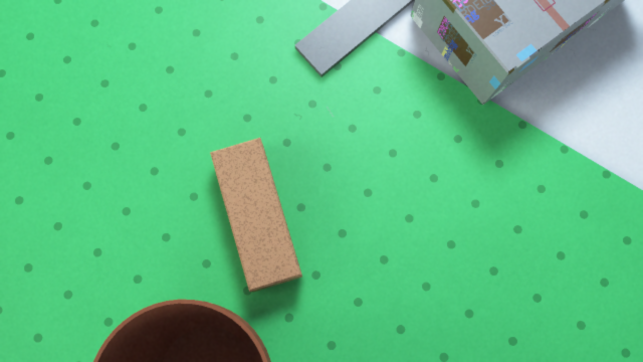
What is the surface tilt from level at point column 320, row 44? 0 deg
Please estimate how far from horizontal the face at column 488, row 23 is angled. 0 deg
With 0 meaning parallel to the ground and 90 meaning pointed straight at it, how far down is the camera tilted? 79 deg
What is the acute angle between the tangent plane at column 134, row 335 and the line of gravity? 6 deg
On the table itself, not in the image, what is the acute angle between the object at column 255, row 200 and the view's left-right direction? 73 deg
